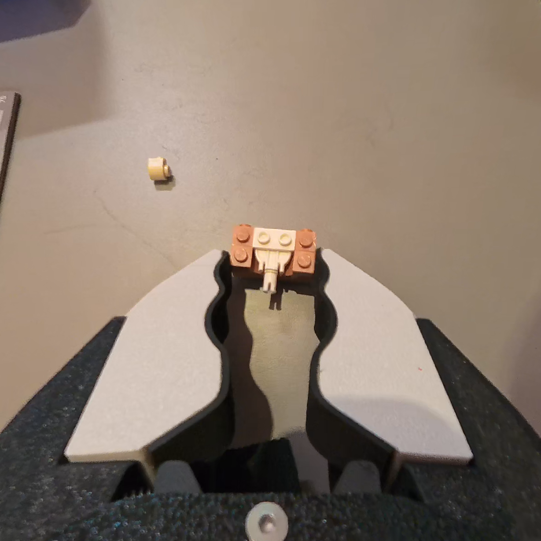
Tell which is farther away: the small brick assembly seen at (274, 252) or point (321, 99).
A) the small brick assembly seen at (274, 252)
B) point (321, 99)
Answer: B
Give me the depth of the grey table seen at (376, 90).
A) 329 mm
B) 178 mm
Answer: B
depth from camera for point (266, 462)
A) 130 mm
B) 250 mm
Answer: A
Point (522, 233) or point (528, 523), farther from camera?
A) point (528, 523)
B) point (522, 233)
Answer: B
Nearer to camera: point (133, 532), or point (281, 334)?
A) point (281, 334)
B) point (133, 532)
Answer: B
